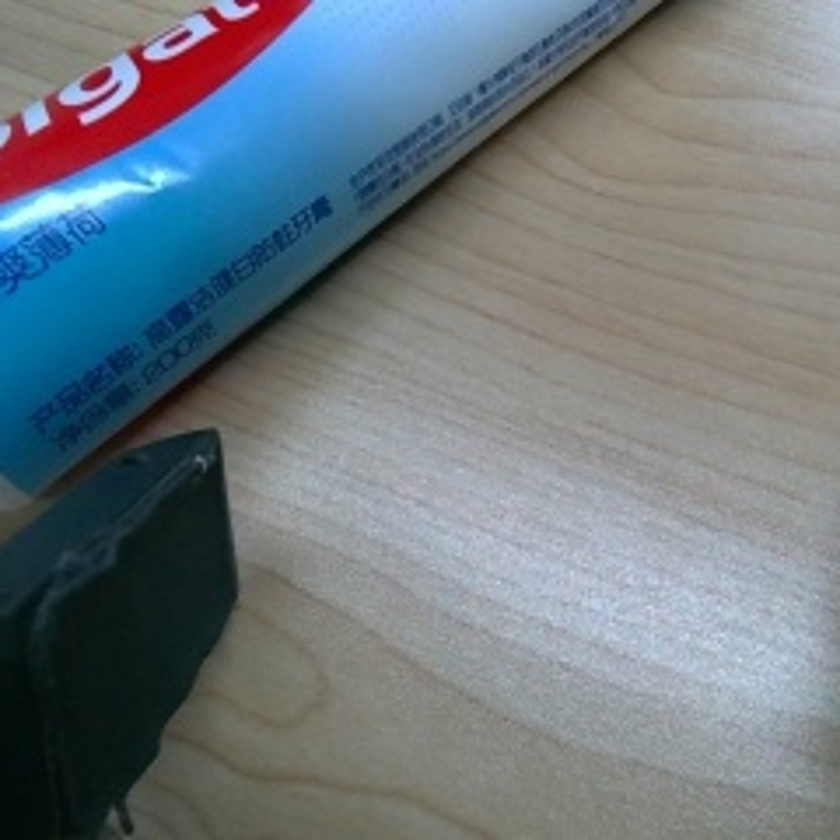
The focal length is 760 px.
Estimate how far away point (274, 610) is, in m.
0.099
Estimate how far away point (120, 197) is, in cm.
8.9
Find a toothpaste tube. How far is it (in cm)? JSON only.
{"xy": [22, 288], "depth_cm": 8.3}
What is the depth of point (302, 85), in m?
0.101
